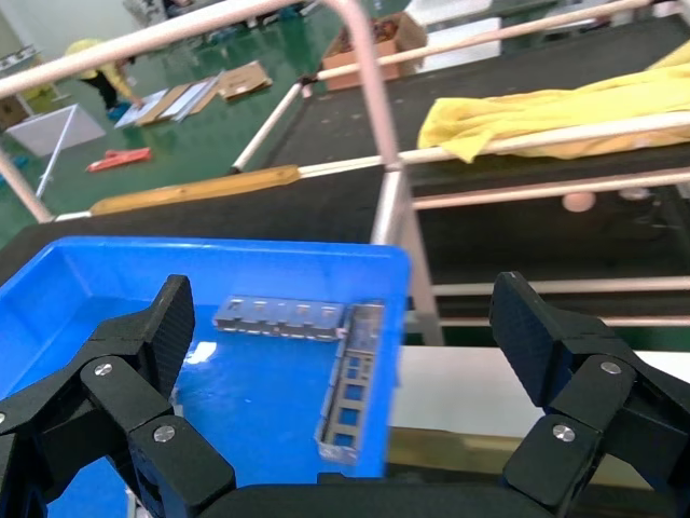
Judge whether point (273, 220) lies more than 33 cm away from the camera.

Yep

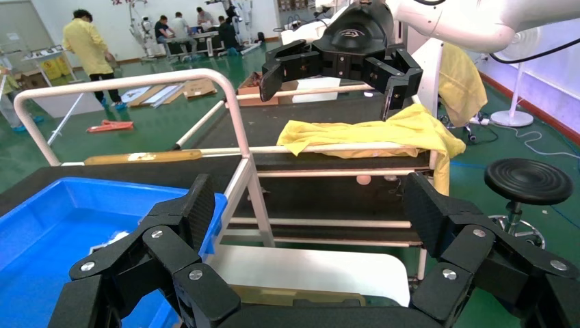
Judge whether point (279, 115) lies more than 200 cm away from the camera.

Nope

